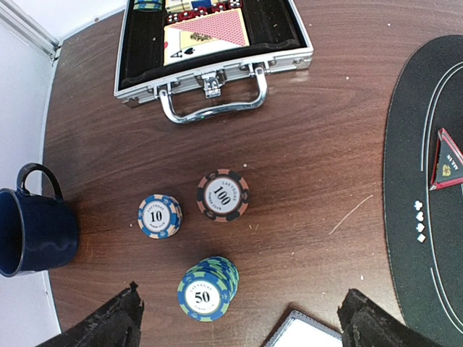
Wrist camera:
Using the camera on my hand, how far up or down is the case from where I point? -> About 0.117 meters up.
Do we move right or left to line up with the blue mug? -> Should be left.
If we only count the gripper's forward direction, how far is the case from the fingertips? -> Approximately 0.172 meters.
Is the case leftward or rightward of the gripper? -> Right, judging by the image.
How far forward of the tool tip is the blue mug, along the tool axis? -> Around 0.077 meters forward.
